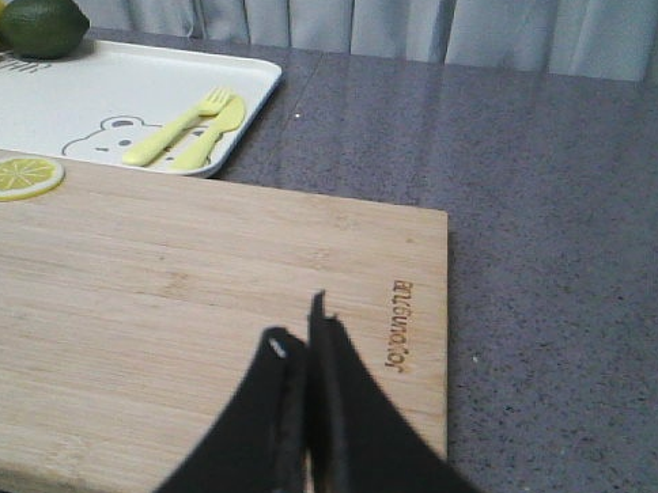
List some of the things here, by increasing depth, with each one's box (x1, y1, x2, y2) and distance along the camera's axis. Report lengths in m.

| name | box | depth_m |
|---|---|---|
| yellow plastic fork | [121, 87, 232, 167] | 0.503 |
| yellow plastic spoon | [170, 95, 246, 170] | 0.580 |

